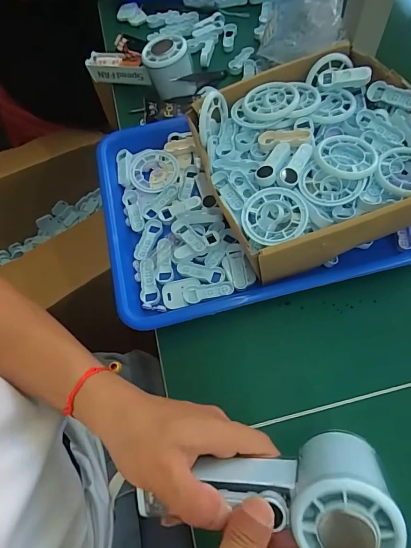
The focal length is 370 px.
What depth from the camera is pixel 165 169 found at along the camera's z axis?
0.44 m

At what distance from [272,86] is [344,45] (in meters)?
0.08

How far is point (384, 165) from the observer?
1.094ft

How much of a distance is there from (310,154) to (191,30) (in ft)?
1.12

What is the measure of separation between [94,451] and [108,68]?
1.553ft

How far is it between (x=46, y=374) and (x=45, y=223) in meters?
0.70

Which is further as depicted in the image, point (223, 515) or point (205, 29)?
point (205, 29)

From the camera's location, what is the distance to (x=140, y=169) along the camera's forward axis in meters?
0.45

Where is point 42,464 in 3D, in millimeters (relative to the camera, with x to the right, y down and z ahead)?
(-117, 138, 268)

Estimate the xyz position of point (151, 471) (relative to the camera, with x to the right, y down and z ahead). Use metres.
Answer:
(-0.032, 0.118, 0.218)

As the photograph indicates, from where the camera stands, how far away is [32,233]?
889 mm

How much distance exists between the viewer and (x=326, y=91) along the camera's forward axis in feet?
1.22

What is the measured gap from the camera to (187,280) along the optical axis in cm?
38.0

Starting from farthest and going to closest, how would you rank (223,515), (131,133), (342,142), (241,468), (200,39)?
(200,39) → (131,133) → (342,142) → (241,468) → (223,515)

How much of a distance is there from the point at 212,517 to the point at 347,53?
42.3 cm

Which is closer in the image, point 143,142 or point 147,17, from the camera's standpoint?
point 143,142

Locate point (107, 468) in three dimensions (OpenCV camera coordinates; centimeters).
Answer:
(-9.6, 19.1, 36.4)

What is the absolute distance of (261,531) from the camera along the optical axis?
0.20 metres

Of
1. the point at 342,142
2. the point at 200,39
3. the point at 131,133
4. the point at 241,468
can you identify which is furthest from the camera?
the point at 200,39

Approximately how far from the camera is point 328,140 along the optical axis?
0.34 meters

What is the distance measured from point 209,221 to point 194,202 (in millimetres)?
33

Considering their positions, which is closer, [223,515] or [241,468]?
[223,515]

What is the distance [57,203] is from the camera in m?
0.87
